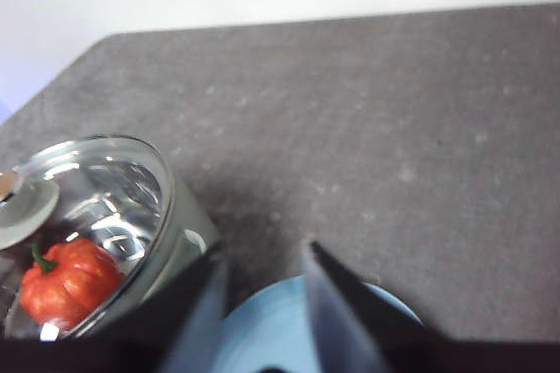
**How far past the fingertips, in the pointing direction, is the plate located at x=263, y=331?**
204 mm

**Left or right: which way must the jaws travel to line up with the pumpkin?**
Left

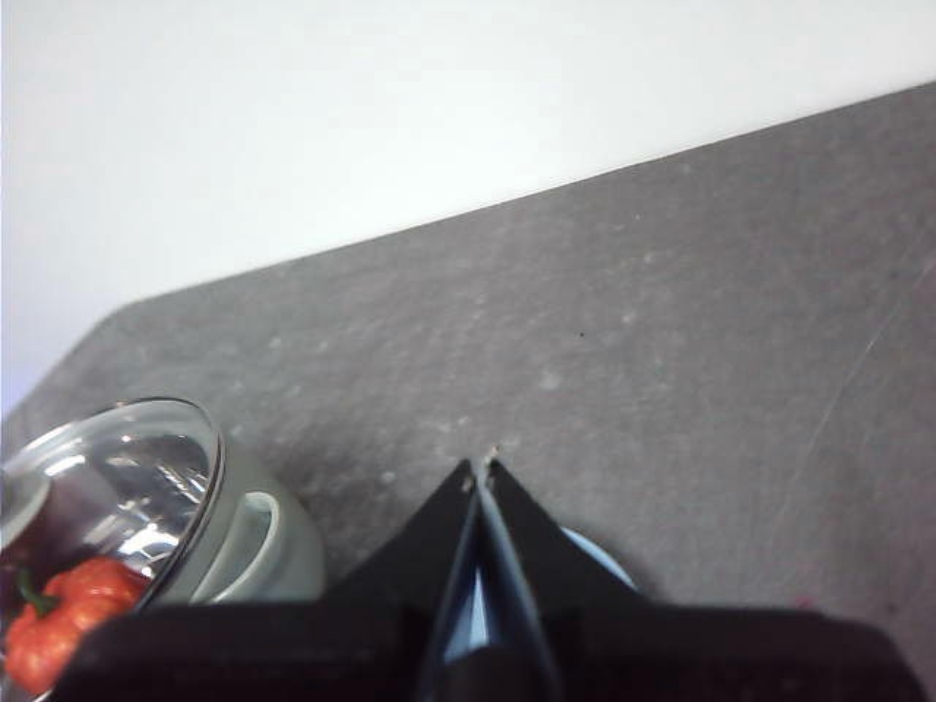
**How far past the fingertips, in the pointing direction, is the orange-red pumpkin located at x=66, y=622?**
166 mm

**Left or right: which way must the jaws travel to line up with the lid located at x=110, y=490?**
Left

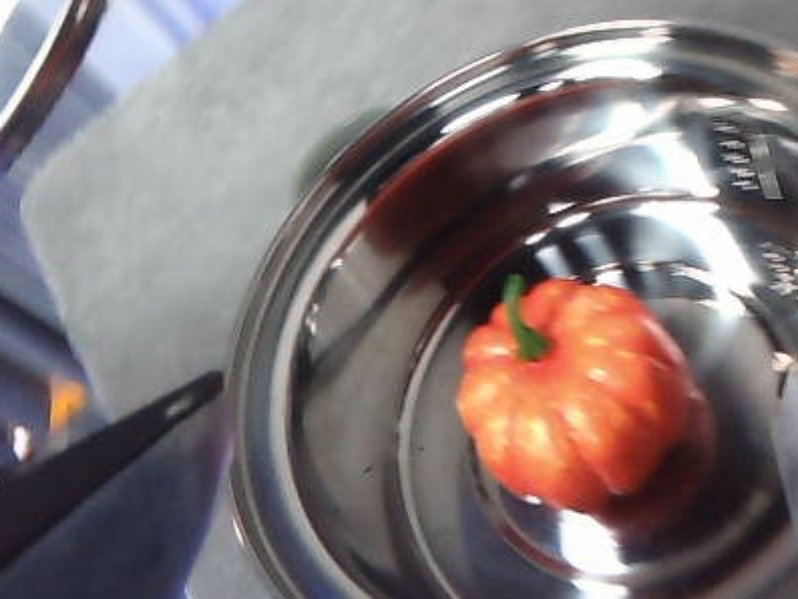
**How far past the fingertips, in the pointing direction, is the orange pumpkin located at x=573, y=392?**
144 mm

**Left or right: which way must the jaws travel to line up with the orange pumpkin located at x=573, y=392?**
Right

